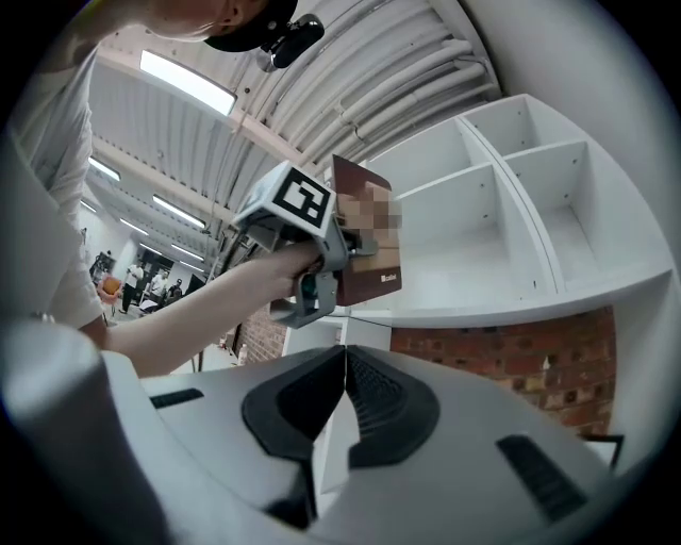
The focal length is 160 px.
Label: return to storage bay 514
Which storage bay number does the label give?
The label gives storage bay 514.
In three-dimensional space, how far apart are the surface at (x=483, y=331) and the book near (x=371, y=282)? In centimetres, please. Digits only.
43.4
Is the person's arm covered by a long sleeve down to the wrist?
No, the forearm is bare
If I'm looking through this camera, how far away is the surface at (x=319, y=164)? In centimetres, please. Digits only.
127.6
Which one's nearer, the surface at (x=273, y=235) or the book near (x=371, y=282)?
surface at (x=273, y=235)
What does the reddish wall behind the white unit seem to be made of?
Brick
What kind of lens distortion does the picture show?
Curved, fisheye-style distortion
